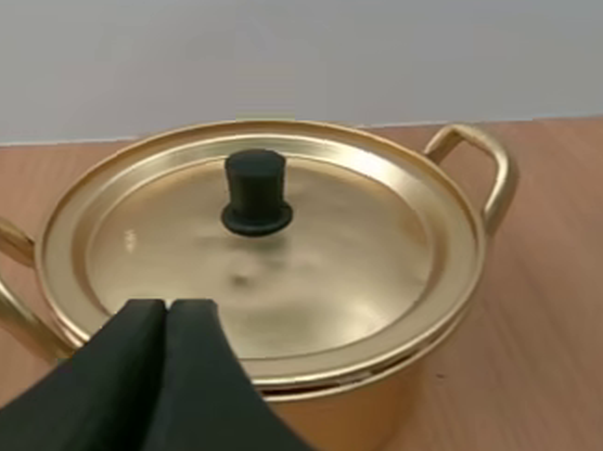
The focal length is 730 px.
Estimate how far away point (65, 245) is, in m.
0.269
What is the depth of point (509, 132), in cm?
49.6
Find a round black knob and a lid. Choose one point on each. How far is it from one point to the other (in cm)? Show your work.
Round black knob: pixel (258, 210), depth ≈ 26.9 cm
Lid: pixel (333, 244), depth ≈ 26.4 cm
Offset across the image ≈ 2.9 cm
Depth offset = 26.9 − 26.4 = 0.5 cm
Straight-line distance = √(offset across the image² + depth offset²) = √(2.9² + 0.5²) = 2.9 cm
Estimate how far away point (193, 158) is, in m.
0.331
